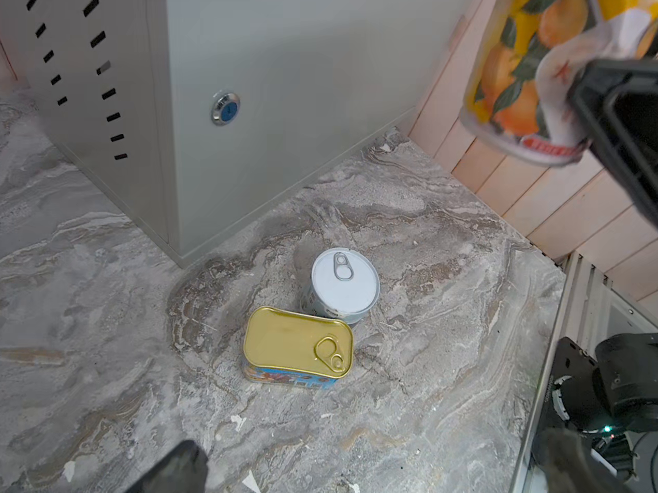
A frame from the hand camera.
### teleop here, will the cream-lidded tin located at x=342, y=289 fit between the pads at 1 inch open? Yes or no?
No.

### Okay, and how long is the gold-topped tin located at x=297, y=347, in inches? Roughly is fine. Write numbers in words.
Four inches.

